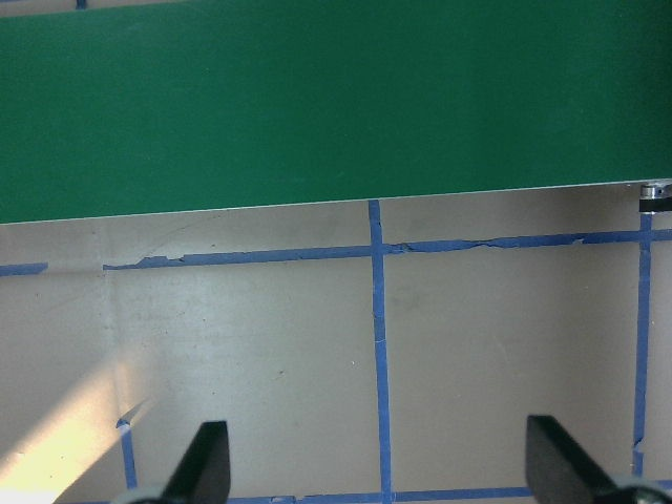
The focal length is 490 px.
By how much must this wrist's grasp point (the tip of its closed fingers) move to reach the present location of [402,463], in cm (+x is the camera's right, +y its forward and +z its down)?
(4.9, 30.3, 14.3)

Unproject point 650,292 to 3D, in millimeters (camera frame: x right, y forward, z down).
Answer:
(280, 436, 36)

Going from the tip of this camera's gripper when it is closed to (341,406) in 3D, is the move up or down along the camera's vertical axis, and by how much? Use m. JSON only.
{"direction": "down", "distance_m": 0.087}

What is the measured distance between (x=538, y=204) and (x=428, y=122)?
0.143 meters

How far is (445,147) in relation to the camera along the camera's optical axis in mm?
353

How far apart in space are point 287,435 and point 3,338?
0.282 m

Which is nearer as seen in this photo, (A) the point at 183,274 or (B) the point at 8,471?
(A) the point at 183,274

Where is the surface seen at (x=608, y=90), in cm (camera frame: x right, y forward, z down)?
(19.3, 34.7, -11.5)

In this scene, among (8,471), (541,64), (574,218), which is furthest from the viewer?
(8,471)

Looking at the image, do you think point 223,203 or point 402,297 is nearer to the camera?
point 223,203

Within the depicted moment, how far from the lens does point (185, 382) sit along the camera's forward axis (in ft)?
1.504

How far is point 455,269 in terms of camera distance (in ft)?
1.436

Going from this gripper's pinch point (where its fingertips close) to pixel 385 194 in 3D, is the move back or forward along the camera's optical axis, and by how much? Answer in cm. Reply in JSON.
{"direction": "forward", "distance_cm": 19.7}

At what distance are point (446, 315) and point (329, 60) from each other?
0.241 metres

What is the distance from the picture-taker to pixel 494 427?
1.497ft

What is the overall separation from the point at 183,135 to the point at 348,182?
12.5cm

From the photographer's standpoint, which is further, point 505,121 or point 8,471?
point 8,471

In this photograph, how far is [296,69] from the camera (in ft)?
1.151

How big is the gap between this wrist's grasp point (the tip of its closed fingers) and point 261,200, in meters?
0.232

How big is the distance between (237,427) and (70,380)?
0.538ft

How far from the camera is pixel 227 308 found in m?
0.448

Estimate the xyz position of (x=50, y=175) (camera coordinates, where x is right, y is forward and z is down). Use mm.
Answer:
(-214, 362, -57)

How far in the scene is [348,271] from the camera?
17.35 inches

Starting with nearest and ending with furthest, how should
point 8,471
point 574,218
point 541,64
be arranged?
point 541,64 → point 574,218 → point 8,471

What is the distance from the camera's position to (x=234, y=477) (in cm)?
47.0

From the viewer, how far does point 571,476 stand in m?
0.116

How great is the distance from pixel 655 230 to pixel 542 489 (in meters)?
0.379
